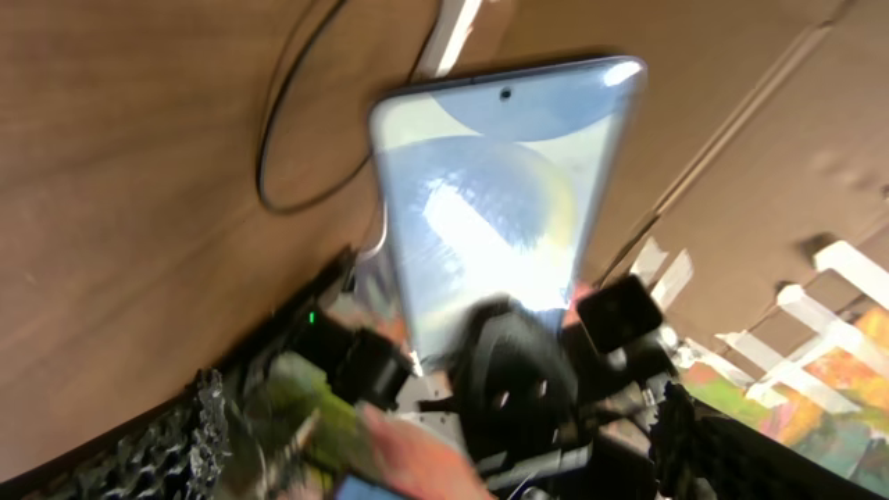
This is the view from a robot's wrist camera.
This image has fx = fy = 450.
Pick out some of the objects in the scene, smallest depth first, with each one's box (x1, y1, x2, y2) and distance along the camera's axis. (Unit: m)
1. thin black cable: [256, 0, 433, 215], 0.320 m
2. white plastic strip: [419, 0, 482, 78], 0.482 m
3. white plastic strip: [778, 285, 889, 378], 0.910 m
4. white plastic strip: [629, 236, 668, 286], 0.971 m
5. white plastic strip: [717, 332, 860, 414], 0.991 m

